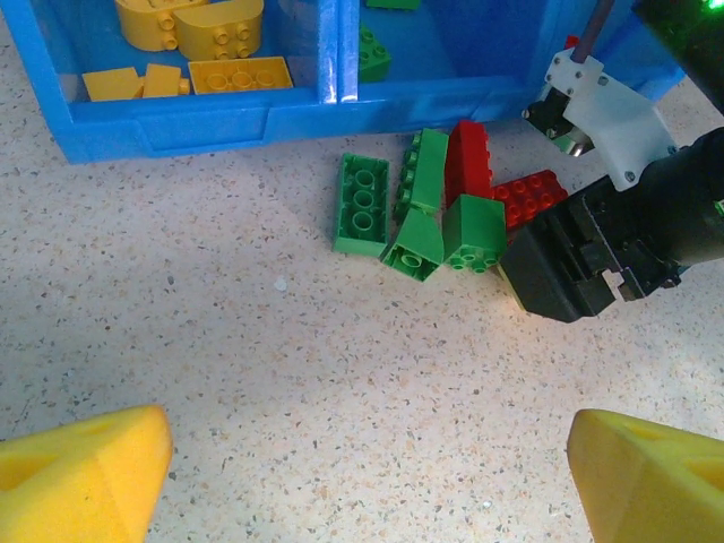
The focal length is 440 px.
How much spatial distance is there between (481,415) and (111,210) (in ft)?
0.840

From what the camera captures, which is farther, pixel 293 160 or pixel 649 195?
pixel 293 160

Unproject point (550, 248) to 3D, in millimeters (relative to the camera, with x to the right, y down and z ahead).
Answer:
(106, -13, 247)

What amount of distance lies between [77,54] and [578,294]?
1.061ft

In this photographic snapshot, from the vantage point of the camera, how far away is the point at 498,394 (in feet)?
0.907

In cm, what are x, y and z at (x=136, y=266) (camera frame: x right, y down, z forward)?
(-13.1, -0.3, 25.4)

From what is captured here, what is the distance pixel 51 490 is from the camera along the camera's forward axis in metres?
0.061

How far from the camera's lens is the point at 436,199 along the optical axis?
28.3cm

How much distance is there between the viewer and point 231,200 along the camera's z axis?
0.931ft

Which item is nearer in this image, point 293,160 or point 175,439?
point 175,439

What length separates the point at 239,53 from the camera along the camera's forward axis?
12.31 inches

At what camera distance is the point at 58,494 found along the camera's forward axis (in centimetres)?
6.2

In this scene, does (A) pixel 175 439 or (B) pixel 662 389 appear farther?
(B) pixel 662 389

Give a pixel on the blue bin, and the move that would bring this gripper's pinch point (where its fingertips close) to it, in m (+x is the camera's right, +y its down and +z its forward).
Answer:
(283, 122), offset (-0.049, -0.124, 0.172)

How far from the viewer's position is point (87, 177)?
267mm

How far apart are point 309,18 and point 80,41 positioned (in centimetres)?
15.4

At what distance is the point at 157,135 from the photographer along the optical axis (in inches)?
9.63

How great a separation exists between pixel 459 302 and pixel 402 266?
46 millimetres
